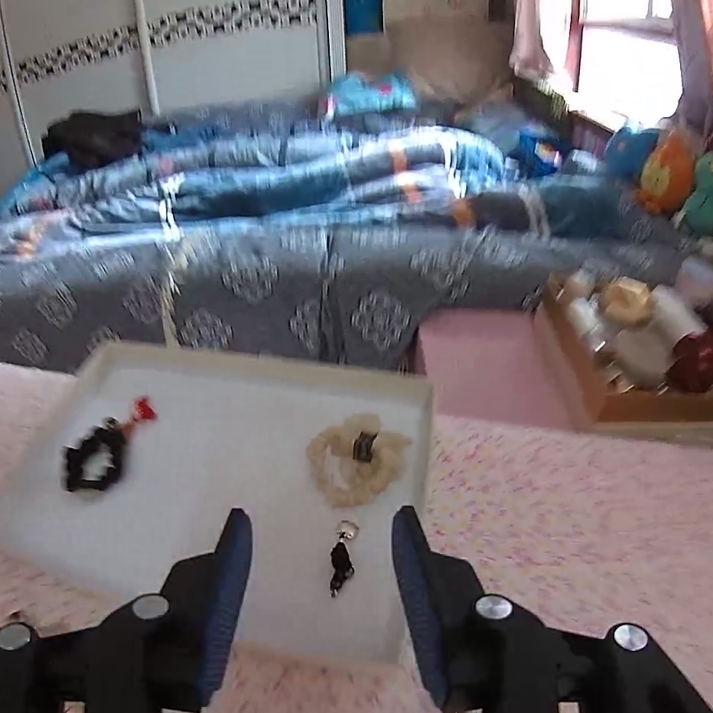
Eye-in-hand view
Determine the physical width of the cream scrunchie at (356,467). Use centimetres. 7.0 centimetres
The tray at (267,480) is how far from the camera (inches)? 14.1 inches
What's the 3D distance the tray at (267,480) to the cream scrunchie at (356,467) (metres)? 0.070 metres
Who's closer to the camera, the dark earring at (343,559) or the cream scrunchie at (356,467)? The dark earring
